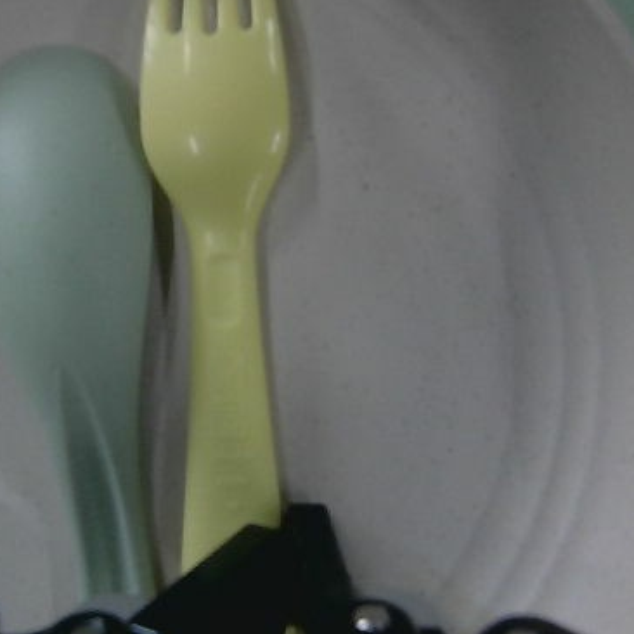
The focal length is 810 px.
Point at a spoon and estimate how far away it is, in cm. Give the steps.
Position in the image: (54, 246)
Opposite edges: (29, 54), (126, 598)
Size in pixels = √((126 - 29)² + (598 - 54)²) = 553 px
True size ≈ 10.4 cm
Depth = focal length × true size / size in pixels = 810 × 10.4 / 553 = 15.2 cm
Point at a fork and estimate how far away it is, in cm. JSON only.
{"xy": [217, 194], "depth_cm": 14.5}
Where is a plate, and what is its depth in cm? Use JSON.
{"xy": [487, 281], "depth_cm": 15.6}
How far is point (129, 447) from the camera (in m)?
0.151
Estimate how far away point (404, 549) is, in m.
0.156
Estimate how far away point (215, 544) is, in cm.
14.7
